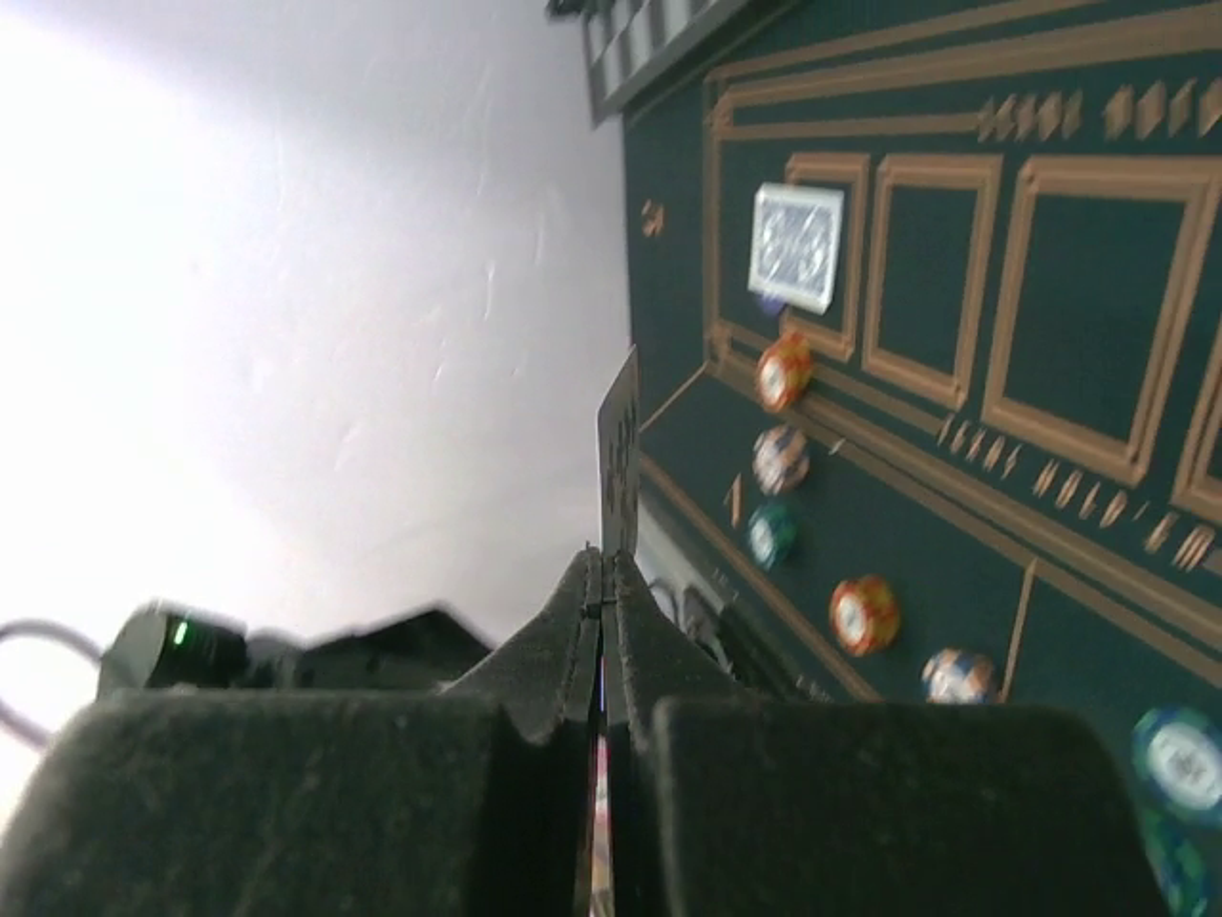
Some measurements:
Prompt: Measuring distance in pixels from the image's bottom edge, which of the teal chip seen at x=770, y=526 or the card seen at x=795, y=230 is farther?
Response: the card

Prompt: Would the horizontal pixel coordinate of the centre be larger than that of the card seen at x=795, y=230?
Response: no

